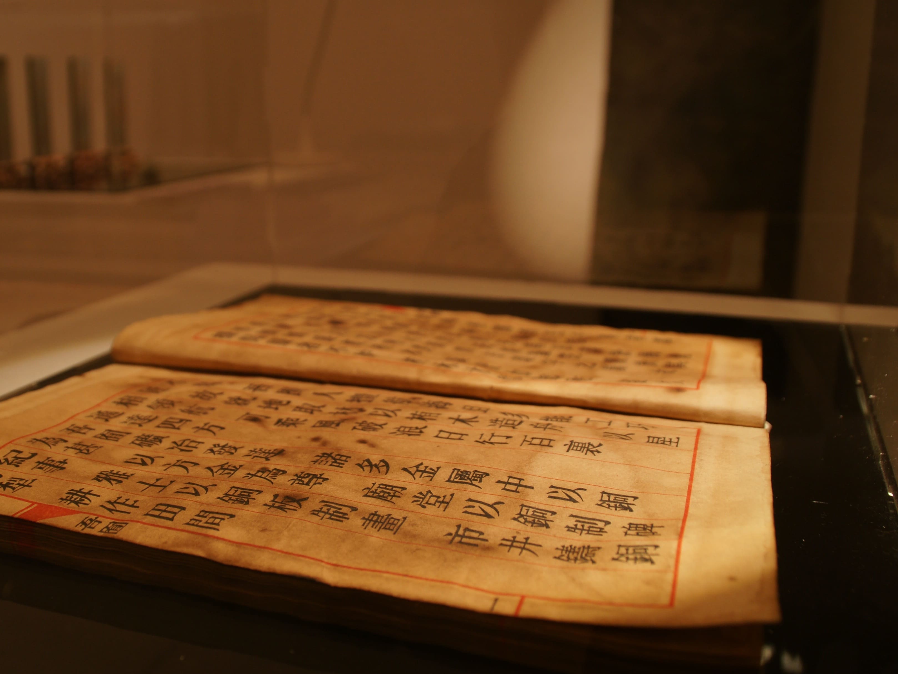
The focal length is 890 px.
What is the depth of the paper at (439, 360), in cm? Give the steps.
Edges: (126, 328), (765, 392)
Physical size ≈ 31.4 cm
Size in pixels = √((765 − 126)² + (392 − 328)²) = 642 px
Distance from the camera = focal length × physical size ÷ size in pixels = 890 × 31.4 ÷ 642 = 43.5 cm
